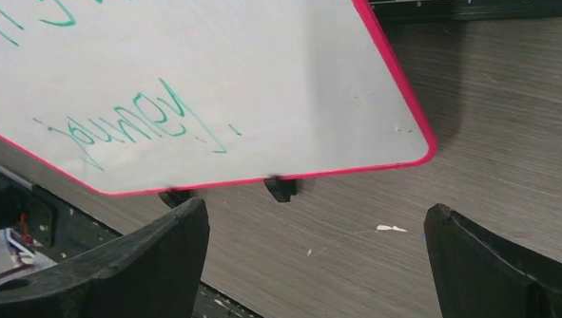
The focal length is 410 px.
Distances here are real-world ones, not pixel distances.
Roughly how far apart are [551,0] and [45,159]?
1.624 feet

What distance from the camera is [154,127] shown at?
355 mm

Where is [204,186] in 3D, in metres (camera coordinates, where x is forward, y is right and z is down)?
(0.434, -0.077, 0.029)

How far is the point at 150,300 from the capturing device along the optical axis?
10.4 centimetres

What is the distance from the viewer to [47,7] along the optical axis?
26.3 cm

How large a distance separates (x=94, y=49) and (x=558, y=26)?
309mm

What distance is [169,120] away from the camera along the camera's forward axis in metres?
0.339

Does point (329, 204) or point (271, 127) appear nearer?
point (271, 127)

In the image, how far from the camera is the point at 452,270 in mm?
114

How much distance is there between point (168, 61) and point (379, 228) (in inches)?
8.52

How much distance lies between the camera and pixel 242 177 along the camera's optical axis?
39.4cm

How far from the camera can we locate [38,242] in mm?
673

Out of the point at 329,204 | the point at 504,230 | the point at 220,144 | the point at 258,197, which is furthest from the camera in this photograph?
the point at 258,197

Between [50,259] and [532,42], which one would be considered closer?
[532,42]

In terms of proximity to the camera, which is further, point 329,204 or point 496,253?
point 329,204

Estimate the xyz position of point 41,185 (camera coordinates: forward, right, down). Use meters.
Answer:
(0.663, -0.362, 0.041)

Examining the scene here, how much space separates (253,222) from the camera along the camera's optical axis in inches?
17.10

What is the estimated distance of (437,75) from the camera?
307 millimetres

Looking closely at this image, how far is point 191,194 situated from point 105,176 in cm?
9.5

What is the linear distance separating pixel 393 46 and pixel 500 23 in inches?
3.18

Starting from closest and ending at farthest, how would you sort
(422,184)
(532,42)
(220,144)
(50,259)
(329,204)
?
(532,42) < (422,184) < (220,144) < (329,204) < (50,259)

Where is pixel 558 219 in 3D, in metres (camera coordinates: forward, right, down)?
(0.273, 0.198, 0.044)

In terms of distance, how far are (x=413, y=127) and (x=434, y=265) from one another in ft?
0.486
